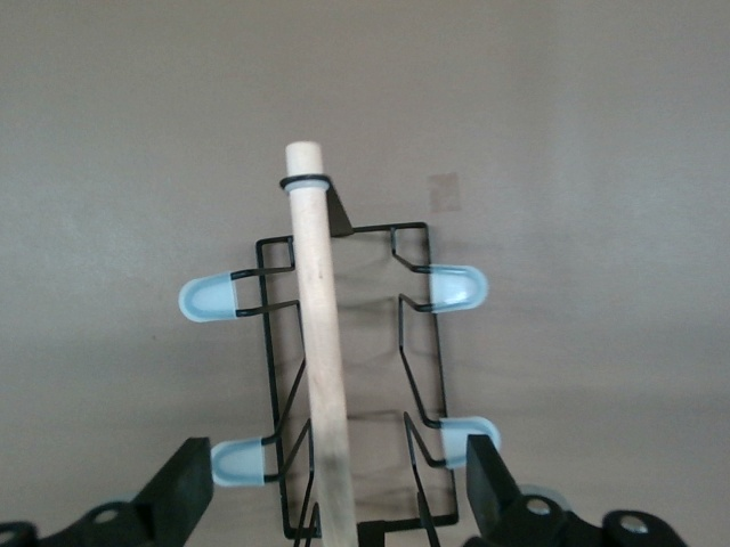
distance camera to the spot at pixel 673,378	335 mm
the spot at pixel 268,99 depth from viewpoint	348 mm
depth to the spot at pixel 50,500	347 mm
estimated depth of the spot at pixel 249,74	349 mm
